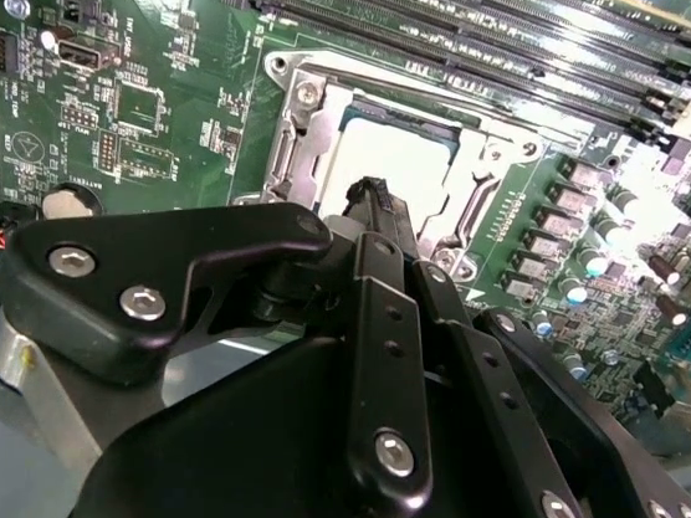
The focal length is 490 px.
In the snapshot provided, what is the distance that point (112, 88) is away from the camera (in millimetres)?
174

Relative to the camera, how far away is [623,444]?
9.6cm

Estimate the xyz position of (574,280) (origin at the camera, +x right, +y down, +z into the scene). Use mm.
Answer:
(96, 9, 205)

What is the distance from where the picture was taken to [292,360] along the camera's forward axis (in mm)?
84

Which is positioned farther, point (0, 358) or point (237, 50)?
point (237, 50)

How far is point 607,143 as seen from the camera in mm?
178

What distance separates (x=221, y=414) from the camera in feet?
0.225

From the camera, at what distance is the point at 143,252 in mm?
83

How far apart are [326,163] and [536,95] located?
0.077 meters

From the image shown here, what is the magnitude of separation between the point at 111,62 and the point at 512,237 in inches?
6.43

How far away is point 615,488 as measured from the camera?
8.7 cm

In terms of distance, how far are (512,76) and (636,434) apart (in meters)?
0.191

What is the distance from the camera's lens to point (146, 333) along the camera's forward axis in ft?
0.229

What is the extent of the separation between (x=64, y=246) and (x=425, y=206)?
0.134 m

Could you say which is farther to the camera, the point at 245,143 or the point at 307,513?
the point at 245,143

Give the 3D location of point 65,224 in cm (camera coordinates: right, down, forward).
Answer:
(-4.6, -0.6, 8.0)

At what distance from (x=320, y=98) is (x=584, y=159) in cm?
10.0

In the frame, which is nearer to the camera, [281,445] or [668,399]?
[281,445]

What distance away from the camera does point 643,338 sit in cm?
22.2

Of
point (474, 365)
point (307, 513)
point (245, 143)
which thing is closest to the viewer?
point (307, 513)

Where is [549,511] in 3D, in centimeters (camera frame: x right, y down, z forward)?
(2.8, 3.4, 6.7)

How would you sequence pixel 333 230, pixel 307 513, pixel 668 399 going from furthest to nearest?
pixel 668 399, pixel 333 230, pixel 307 513

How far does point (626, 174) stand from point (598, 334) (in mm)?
78
